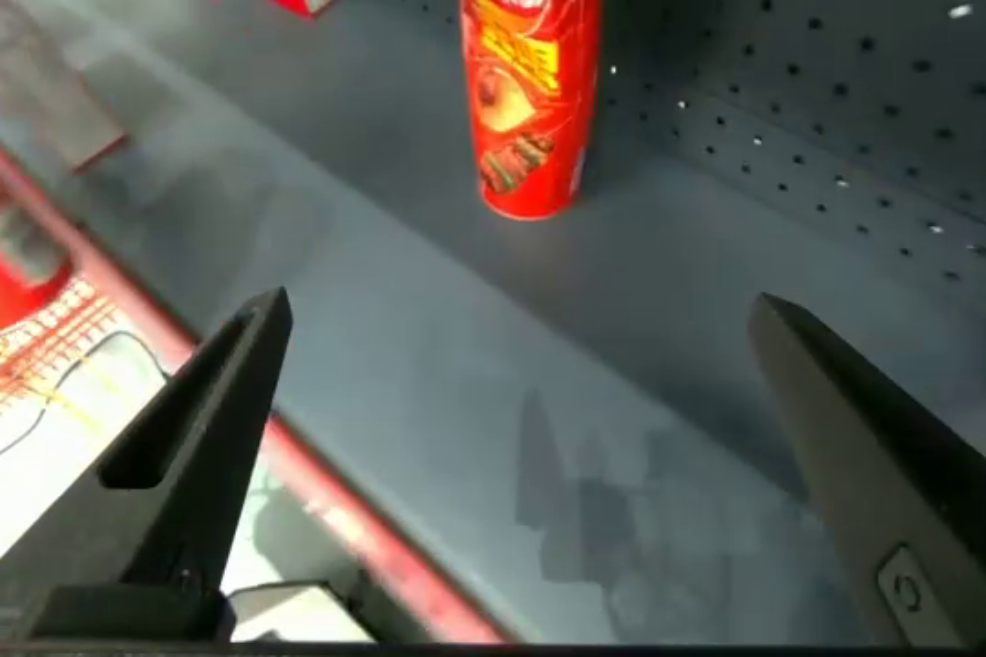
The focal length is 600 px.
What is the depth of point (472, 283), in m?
0.374
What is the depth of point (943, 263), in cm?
30.8
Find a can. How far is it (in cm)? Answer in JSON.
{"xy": [530, 37], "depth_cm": 26.2}
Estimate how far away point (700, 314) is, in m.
0.355
